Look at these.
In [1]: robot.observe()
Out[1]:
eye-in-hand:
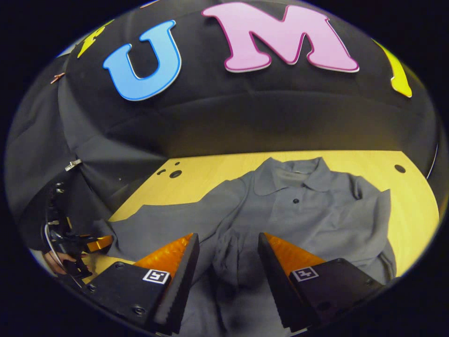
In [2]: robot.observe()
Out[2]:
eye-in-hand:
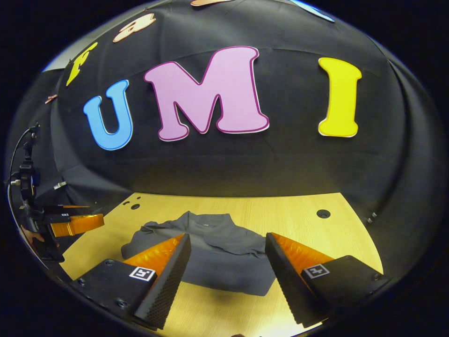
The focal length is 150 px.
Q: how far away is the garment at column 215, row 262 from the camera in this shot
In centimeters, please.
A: 33.8 cm
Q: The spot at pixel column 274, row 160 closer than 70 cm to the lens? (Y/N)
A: Y
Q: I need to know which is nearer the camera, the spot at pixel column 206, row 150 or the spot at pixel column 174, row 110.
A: the spot at pixel column 174, row 110
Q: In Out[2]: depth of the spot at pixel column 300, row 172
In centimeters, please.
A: 50.5 cm
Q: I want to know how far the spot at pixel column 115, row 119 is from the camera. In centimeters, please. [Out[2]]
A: 43.2 cm
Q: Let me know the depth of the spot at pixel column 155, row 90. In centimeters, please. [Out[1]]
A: 37.0 cm
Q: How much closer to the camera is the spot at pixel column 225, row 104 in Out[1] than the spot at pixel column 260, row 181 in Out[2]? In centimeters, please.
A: 12.6 cm
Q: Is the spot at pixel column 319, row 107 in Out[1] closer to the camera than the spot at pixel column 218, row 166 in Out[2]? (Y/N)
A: Y
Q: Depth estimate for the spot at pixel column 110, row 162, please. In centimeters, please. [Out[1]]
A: 57.9 cm
